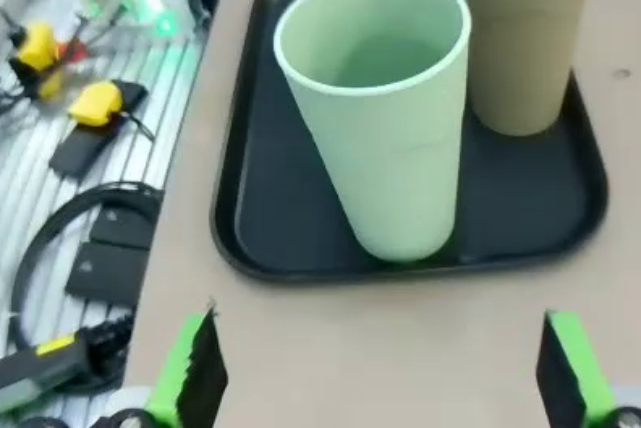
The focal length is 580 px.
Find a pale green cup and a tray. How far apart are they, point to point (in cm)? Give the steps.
Pale green cup: at (373, 41), depth ≈ 30.1 cm
Tray: at (531, 192), depth ≈ 37.1 cm
Offset across the image ≈ 13.4 cm
Depth offset = 37.1 − 30.1 = 7.0 cm
Straight-line distance = √(offset across the image² + depth offset²) = √(13.4² + 7.0²) = 15.1 cm
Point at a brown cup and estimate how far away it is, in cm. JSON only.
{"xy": [520, 85], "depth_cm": 35.8}
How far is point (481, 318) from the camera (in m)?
0.33
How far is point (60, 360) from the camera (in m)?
0.45
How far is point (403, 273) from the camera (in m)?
0.34
